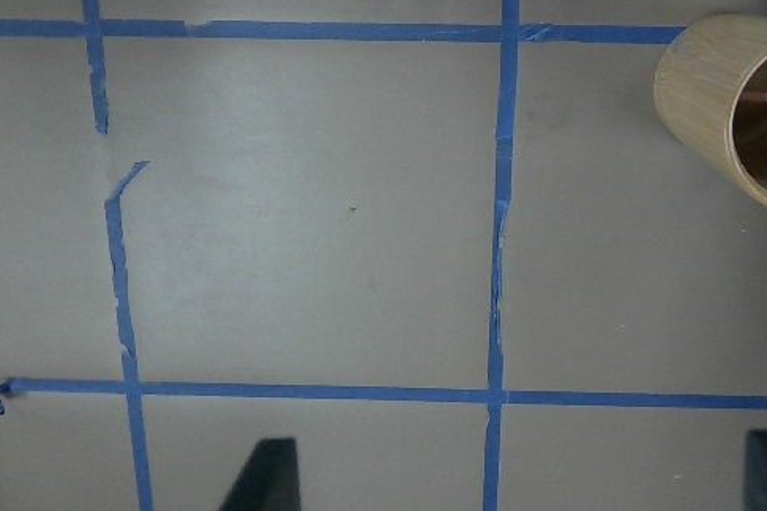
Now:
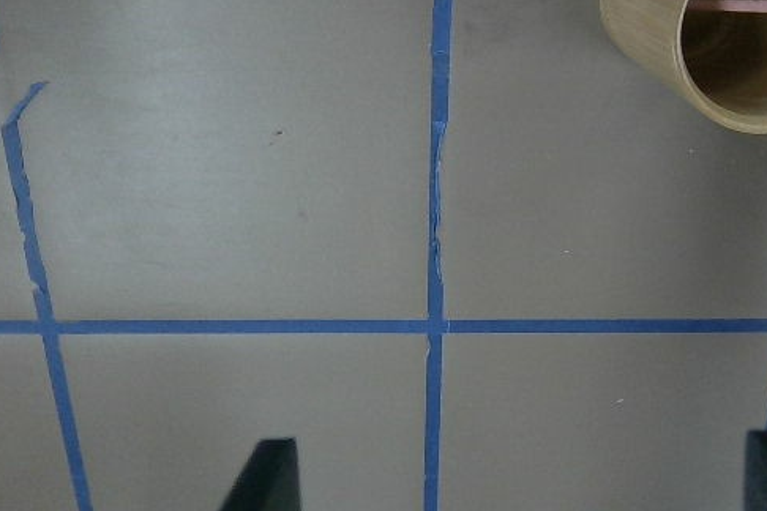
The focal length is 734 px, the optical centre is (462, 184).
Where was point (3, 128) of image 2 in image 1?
[107, 202]
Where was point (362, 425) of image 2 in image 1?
[421, 493]
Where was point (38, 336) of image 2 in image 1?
[123, 396]
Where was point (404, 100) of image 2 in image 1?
[470, 180]
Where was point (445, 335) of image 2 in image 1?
[505, 405]
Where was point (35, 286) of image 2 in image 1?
[124, 348]
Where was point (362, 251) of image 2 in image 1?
[426, 322]
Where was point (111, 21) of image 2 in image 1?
[208, 108]
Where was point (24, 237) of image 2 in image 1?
[117, 302]
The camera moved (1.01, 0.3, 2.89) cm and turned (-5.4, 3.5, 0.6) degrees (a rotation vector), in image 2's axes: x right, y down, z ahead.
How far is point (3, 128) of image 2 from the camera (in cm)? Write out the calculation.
Match in image 1: (107, 202)
Lens distortion: small
Corrected for the turn = (107, 202) rotated by (5.4, -3.5, -0.6) degrees = (49, 136)
Shift in x = 49 - 3 = 46 px
Pixels from centre = 49 - 462 = -413 px
Depth = (focal length * move right - pixels from centre * move ahead) / shift = (734 * 1.01 - (-413) * 2.89) / 46 = (741.34 - (-1193.57)) / 46 = 1934.91 / 46 = 42.1 cm
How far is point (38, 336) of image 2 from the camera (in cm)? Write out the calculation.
Match in image 1: (123, 396)
Lens distortion: small
Corrected for the turn = (123, 396) rotated by (5.4, -3.5, -0.6) degrees = (77, 332)
Shift in x = 77 - 38 = 39 px
Pixels from centre = 77 - 462 = -385 px
Depth = (focal length * move right - pixels from centre * move ahead) / shift = (734 * 1.01 - (-385) * 2.89) / 39 = (741.34 - (-1112.65)) / 39 = 1853.99 / 39 = 47.5 cm
